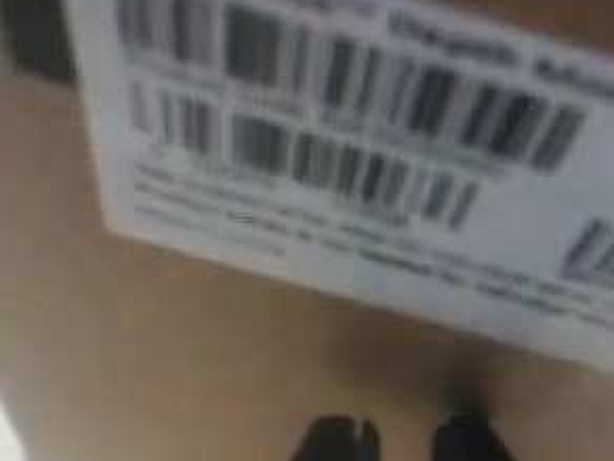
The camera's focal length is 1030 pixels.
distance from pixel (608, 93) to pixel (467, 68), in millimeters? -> Around 10 millimeters.
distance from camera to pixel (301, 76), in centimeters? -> 8.0 centimeters, roughly.
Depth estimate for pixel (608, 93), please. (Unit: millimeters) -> About 74 millimeters from the camera.
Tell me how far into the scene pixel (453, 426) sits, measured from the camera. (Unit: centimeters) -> Its depth is about 11.1 centimeters.
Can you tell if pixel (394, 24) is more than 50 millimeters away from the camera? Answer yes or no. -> yes
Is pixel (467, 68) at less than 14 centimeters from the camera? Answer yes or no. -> yes
